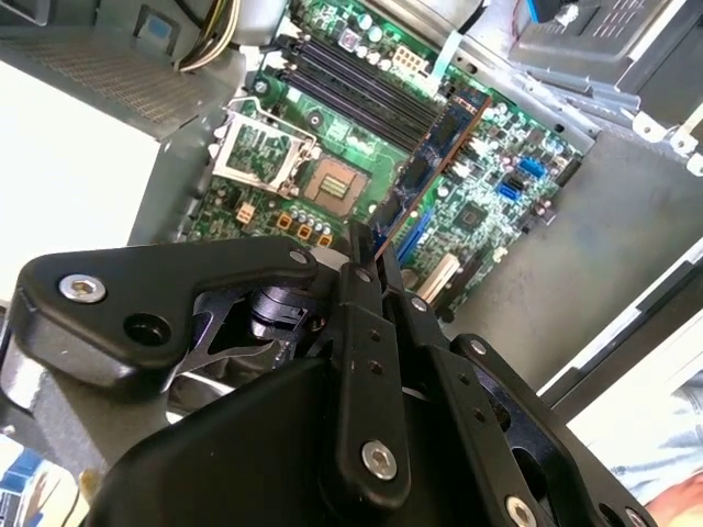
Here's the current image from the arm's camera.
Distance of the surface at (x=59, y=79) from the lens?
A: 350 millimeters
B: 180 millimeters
B: 180 millimeters

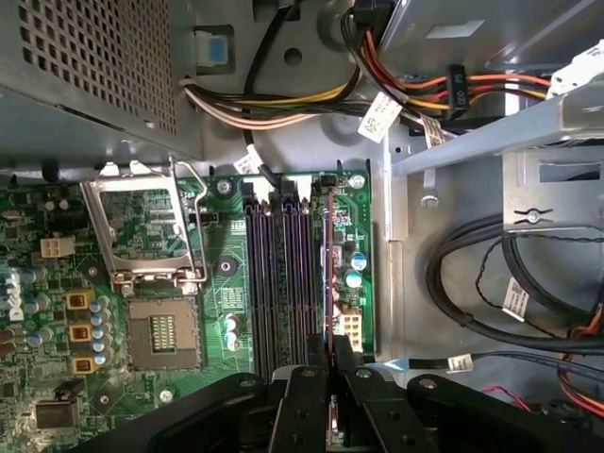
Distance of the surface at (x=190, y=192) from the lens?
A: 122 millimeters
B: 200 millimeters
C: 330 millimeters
B: 200 millimeters

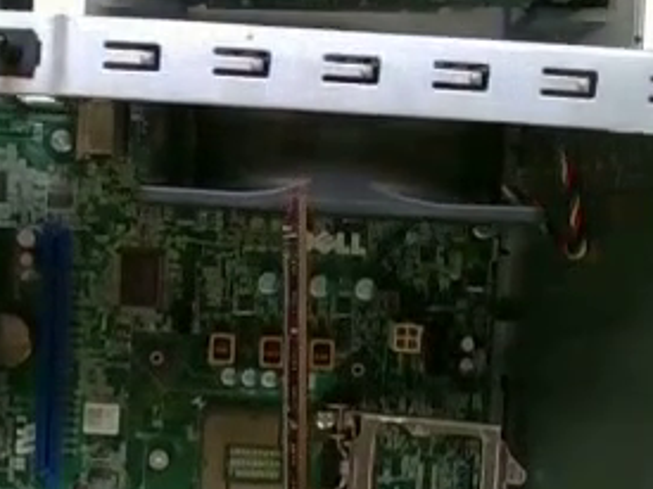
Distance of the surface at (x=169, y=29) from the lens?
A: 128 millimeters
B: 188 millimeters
B: 188 millimeters

